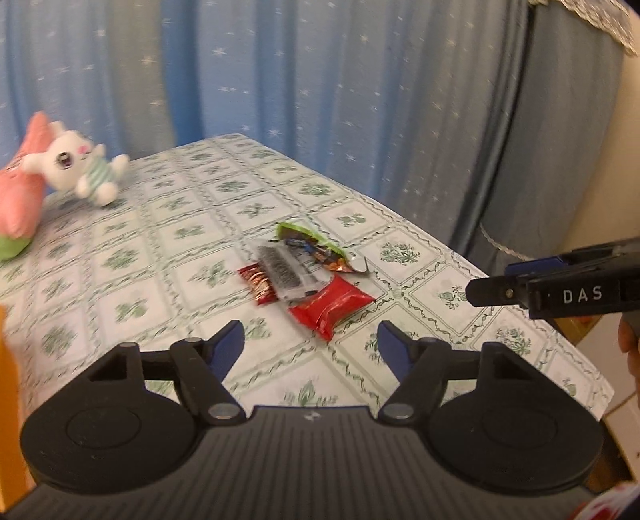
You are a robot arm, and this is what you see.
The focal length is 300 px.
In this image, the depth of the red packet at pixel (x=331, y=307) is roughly 257mm.
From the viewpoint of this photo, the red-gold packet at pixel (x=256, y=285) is 296mm away.
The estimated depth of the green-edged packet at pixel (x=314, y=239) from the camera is 327mm.
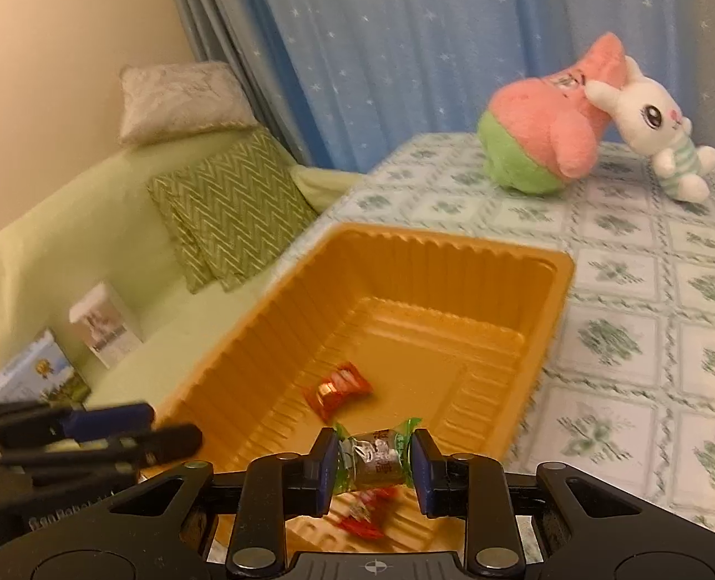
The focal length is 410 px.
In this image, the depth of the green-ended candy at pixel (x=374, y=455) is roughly 127mm.
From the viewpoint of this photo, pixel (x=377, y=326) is 361mm away.
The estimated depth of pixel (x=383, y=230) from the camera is 356mm.
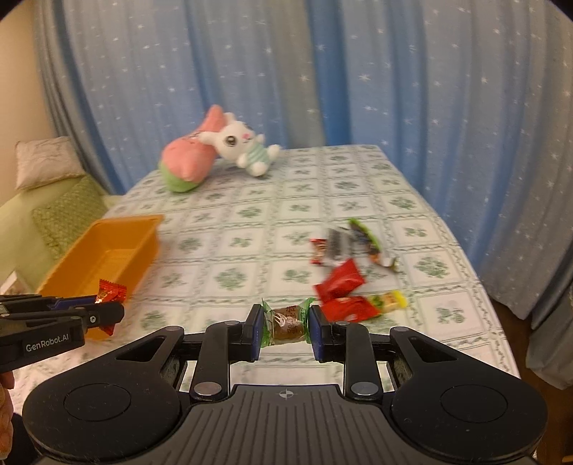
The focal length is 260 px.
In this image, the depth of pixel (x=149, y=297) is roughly 389mm.
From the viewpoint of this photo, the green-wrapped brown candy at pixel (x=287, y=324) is 130mm away.
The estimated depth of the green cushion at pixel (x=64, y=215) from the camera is 995mm.
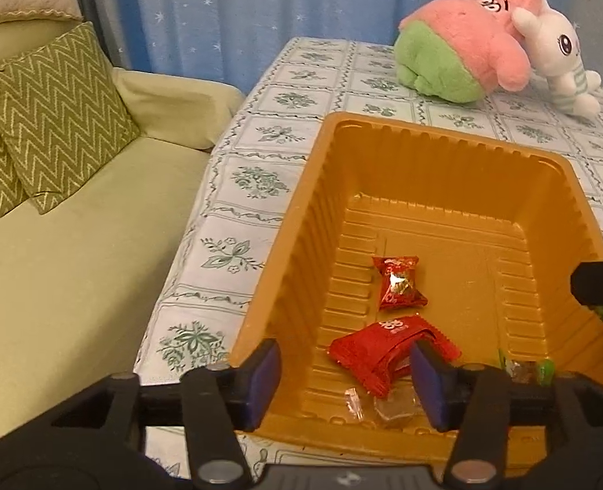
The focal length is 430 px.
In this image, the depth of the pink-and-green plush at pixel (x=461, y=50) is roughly 453mm.
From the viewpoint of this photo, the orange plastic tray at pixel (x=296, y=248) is 241mm away.
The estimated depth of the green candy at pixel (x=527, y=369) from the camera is 227mm.
